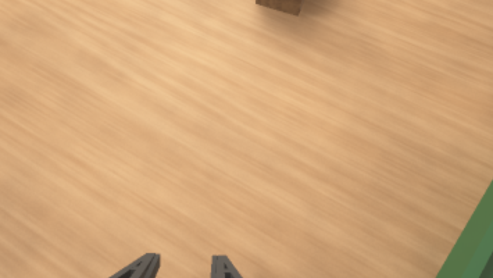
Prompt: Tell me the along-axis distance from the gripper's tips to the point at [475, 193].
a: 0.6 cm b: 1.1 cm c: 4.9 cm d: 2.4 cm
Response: c

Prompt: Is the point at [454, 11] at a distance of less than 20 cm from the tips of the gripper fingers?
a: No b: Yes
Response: a

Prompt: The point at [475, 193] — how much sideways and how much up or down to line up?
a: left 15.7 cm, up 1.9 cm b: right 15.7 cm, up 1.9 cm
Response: b

